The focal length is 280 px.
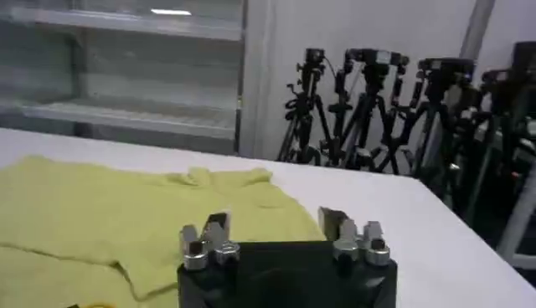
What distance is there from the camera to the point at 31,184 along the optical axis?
16.33 inches

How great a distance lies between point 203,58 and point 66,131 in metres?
0.788

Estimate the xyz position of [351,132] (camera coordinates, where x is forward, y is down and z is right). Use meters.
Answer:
(1.253, -0.120, 0.361)

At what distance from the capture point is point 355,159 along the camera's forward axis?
122.0 centimetres

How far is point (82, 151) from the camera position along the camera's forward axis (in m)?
0.562

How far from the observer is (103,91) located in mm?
1451

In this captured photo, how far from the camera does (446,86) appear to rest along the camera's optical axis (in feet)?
3.666

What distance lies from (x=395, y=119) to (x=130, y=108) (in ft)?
3.972

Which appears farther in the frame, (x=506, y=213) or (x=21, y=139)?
(x=506, y=213)

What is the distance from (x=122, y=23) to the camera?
3.294 ft

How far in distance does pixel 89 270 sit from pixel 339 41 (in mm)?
1521

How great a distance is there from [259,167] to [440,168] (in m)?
0.876

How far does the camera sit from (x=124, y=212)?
37.3cm

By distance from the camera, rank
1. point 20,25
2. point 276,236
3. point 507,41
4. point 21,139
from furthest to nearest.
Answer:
1. point 507,41
2. point 20,25
3. point 21,139
4. point 276,236

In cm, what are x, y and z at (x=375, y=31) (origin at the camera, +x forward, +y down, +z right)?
(146.6, -68.0, 55.5)

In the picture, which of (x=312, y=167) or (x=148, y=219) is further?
(x=312, y=167)

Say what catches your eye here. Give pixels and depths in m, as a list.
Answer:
- shirt (101, 213): 0.365 m

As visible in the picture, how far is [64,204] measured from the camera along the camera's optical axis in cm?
37.6
